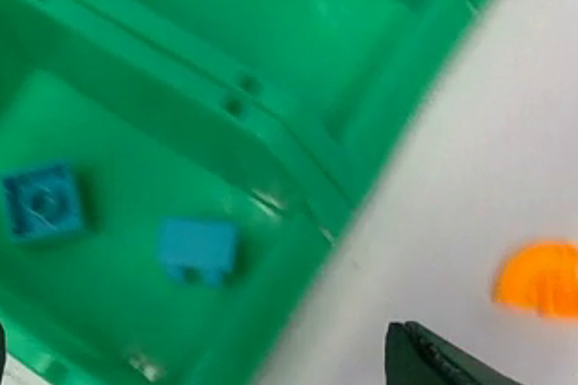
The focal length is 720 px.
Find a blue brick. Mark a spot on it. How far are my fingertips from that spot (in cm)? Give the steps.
Where the fingertips would meet: at (191, 334), depth ~ 14.9 cm
Blue brick: at (42, 197), depth ~ 31.8 cm
Ahead = object depth - fingertip depth = 31.8 - 14.9 = 16.9 cm
Right of the fingertips ~ -7.3 cm
Down from the fingertips ~ -4.0 cm
Straight-line distance = sqrt(ahead**2 + right**2 + down**2) = sqrt(16.9**2 + (-7.3)**2 + (-4.0)**2) = 18.8 cm
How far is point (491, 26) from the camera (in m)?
0.344
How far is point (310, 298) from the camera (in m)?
0.320
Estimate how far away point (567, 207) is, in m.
0.323
